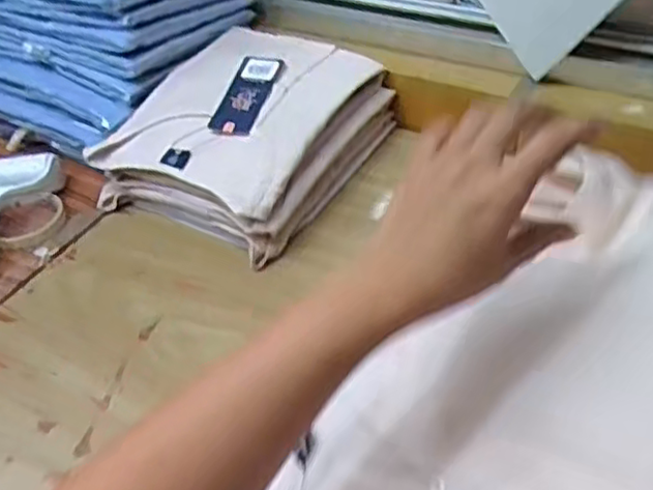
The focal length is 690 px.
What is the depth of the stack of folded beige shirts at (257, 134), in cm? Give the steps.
Endpoints: (97, 206), (385, 70)
True size: about 33.8 cm
Apparent size = sqrt((385 - 97)^2 + (206 - 70)^2) = 318 px
Depth = focal length * true size / apparent size = 690 * 33.8 / 318 = 73.3 cm
